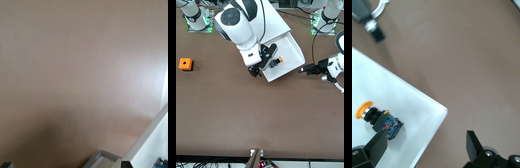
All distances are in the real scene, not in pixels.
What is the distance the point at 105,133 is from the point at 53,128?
191mm

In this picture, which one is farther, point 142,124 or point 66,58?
point 142,124

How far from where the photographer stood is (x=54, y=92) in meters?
0.38

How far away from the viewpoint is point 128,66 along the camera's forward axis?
561mm

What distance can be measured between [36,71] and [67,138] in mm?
175

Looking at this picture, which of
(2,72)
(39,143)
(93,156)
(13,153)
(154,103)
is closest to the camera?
(2,72)

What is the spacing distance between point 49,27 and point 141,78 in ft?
1.28

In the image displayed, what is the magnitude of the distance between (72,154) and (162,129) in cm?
22.2

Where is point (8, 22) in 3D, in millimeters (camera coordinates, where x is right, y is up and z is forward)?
(-122, 99, 296)

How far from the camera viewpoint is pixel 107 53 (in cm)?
48.4

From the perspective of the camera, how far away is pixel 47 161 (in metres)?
0.38

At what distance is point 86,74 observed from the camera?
1.436 ft

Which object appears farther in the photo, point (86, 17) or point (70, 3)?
point (86, 17)

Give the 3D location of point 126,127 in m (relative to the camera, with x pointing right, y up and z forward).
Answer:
(0.140, -0.143, 0.596)

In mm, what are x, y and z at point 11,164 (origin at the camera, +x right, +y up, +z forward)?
(-59, -66, 141)

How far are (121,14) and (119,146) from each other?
0.40m

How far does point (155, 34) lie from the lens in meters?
0.66

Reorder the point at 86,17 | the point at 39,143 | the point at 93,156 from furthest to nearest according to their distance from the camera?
the point at 93,156, the point at 86,17, the point at 39,143

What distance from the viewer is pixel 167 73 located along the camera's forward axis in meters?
0.79

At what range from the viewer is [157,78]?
2.376ft

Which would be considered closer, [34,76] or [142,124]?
[34,76]

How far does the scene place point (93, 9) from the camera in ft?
1.41

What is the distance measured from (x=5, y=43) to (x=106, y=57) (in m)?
0.26
